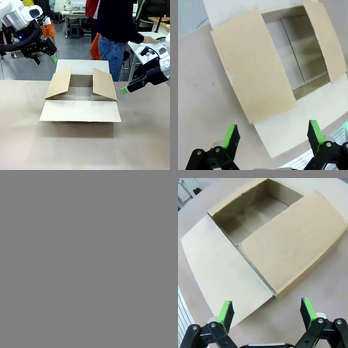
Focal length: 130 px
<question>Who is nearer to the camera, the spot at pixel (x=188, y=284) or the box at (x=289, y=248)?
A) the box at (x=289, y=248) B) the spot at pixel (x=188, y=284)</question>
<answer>A</answer>
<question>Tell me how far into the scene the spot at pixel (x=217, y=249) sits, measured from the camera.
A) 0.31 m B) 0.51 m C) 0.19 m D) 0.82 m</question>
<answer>A</answer>
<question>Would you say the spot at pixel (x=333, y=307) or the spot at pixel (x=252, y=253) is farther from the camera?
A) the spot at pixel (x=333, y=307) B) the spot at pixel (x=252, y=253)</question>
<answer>A</answer>
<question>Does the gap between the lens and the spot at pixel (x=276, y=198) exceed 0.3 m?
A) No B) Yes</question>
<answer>B</answer>
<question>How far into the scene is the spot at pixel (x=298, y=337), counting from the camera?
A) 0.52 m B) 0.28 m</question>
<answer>B</answer>
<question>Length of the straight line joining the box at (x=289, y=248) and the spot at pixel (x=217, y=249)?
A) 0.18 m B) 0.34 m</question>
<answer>A</answer>
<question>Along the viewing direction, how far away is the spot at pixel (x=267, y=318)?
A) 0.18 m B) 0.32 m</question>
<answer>B</answer>
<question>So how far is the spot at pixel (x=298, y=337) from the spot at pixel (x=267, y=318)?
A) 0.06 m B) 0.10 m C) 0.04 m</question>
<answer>B</answer>
